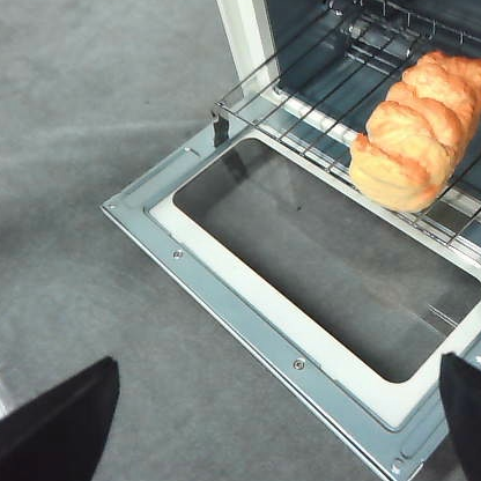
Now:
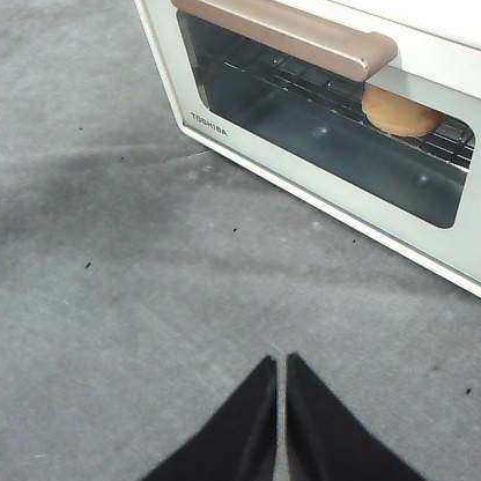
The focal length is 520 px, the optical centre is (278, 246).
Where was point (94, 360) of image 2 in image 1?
[156, 335]
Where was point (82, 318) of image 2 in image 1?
[145, 293]
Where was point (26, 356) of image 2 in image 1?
[91, 328]
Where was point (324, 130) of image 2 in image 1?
hidden
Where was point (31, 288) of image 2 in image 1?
[97, 261]
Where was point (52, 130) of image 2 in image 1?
[119, 103]
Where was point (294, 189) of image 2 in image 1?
hidden
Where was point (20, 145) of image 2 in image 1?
[88, 117]
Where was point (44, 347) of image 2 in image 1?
[109, 319]
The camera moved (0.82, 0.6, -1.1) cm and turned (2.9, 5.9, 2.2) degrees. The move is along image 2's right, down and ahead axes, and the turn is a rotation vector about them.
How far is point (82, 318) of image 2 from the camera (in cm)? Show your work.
Same point in image 1: (145, 293)
Lens distortion: small
Without the rotation = (145, 293) rotated by (-2.9, -5.9, -2.2) degrees = (88, 328)
Disparity in y = 328 - 318 = 10 px
Pixels from centre = 328 - 246 = 82 px
Depth = (focal length * move down - pixels from centre * move ahead) / disparity = (520 * 0.6 - 82 * (-1.1)) / 10 = (312 - (-90.2)) / 10 = 402.2 / 10 = 40.2 cm
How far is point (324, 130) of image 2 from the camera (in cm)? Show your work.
Same point in image 1: hidden, so can't triangulate
Depth: about 47.0 cm
